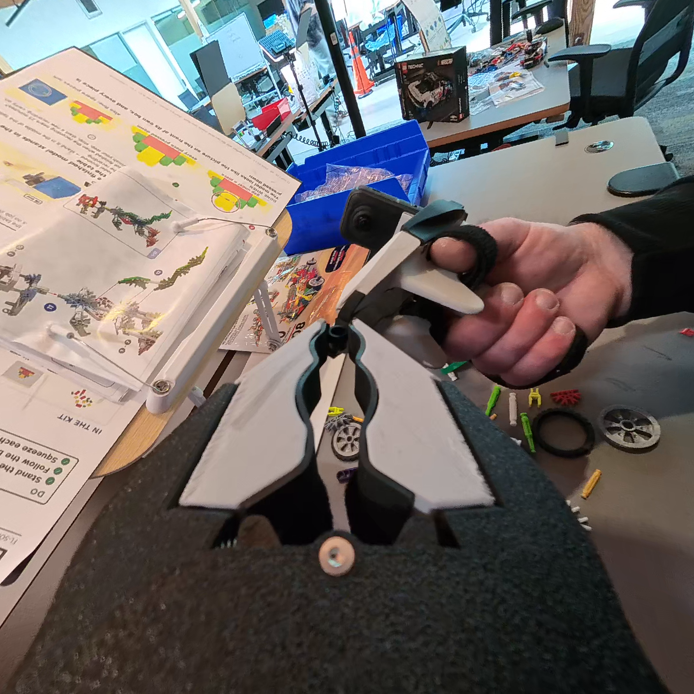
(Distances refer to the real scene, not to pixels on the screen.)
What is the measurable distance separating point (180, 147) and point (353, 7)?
242.57 inches

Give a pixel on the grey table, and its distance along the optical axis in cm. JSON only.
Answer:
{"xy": [656, 508], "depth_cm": 22.4}

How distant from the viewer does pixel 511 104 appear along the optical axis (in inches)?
58.00

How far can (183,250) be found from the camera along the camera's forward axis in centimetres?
29.6

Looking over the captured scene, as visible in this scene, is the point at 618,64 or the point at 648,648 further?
the point at 618,64

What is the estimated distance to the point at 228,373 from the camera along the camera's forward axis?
495 mm

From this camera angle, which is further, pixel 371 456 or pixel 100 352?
pixel 100 352

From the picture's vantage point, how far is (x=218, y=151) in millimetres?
373

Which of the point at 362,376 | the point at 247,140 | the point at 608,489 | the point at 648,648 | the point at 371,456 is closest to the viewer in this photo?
the point at 371,456

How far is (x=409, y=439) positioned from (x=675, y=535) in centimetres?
27.0

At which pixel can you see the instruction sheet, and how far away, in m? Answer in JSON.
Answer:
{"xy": [90, 232], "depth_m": 0.266}

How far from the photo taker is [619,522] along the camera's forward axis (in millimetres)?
226

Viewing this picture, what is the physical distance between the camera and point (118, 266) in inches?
10.57

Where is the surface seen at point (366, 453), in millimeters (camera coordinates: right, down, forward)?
(4, 25, 73)

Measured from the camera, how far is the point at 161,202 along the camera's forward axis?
312 mm

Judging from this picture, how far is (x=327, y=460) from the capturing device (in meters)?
0.34

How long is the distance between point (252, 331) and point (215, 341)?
26.4 cm

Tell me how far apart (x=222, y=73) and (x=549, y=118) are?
218.1cm

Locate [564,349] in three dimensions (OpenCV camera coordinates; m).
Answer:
(0.127, 0.002, 0.185)
